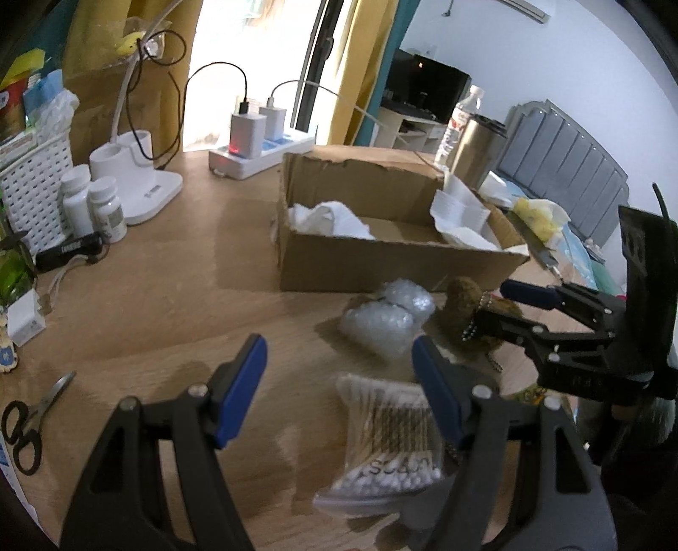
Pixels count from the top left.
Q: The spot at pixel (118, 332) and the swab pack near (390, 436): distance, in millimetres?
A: Straight line: 194 millimetres.
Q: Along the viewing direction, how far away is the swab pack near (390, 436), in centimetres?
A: Close to 11.7 centimetres.
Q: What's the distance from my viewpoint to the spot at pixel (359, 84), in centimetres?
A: Roughly 81.3 centimetres from the viewpoint.
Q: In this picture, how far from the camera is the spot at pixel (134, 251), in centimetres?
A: It's roughly 18.7 centimetres from the lens.
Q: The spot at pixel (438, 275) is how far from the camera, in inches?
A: I'd estimate 8.7 inches.
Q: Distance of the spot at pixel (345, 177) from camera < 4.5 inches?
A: No.
